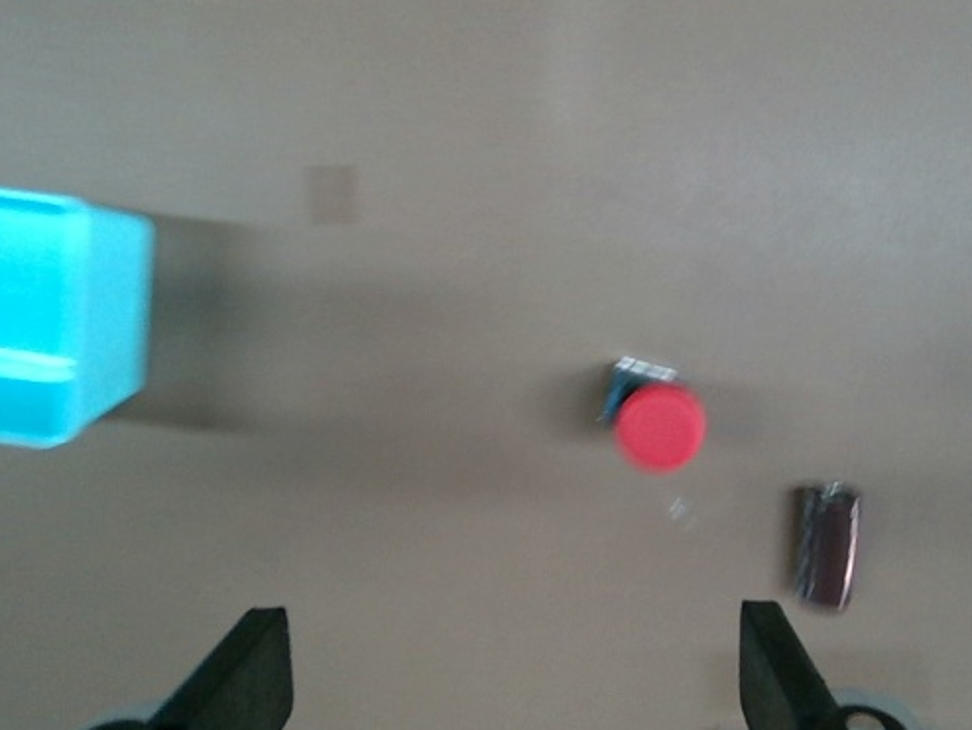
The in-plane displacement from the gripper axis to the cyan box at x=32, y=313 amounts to 0.264 metres left and 0.052 metres up.
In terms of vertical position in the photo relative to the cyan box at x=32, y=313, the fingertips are further down.
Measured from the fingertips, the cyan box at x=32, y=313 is 0.353 metres away.
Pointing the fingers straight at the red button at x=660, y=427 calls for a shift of 0.050 metres right and 0.006 metres up.
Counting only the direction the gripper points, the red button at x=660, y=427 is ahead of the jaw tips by 0.168 metres.
